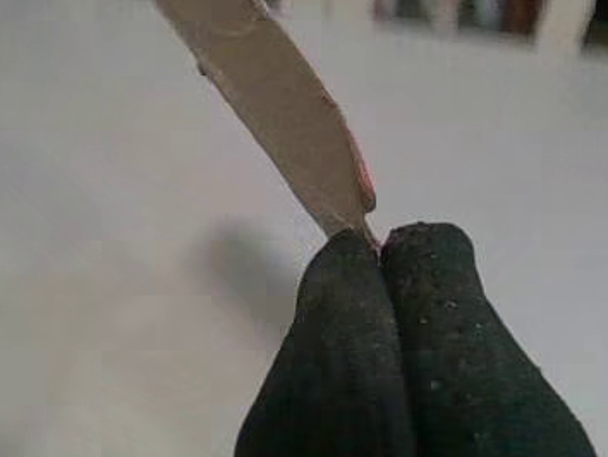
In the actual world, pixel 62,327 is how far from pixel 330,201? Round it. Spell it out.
Six inches.
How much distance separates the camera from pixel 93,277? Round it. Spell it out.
Ten inches.
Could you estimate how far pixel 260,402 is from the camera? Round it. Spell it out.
Three inches.
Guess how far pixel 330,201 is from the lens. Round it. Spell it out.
Four inches.
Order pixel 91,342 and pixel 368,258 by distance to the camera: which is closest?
Pixel 368,258.
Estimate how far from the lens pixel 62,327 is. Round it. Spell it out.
Nine inches.
